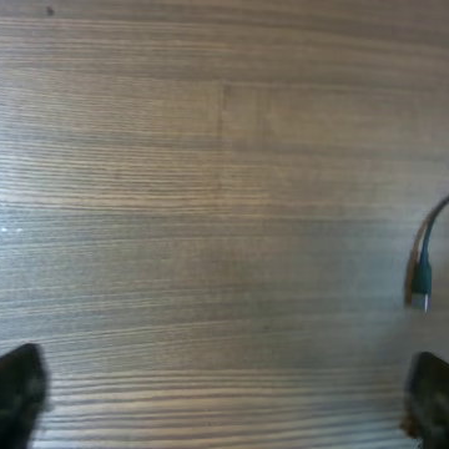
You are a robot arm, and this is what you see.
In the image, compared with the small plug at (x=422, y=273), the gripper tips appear lower.
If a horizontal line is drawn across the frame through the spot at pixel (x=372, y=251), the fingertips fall below it.
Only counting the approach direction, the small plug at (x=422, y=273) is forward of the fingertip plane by 9 inches.
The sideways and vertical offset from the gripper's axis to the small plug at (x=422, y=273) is 6 inches to the right and 5 inches down.
